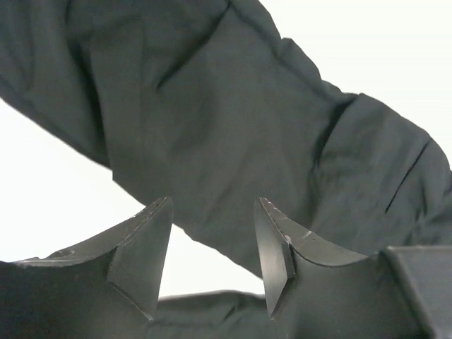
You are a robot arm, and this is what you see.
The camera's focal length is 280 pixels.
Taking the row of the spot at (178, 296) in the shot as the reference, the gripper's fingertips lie above it.
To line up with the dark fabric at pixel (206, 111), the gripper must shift left.
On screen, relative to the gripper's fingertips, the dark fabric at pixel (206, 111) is higher.
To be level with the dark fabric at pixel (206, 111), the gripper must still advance 0.116 meters.
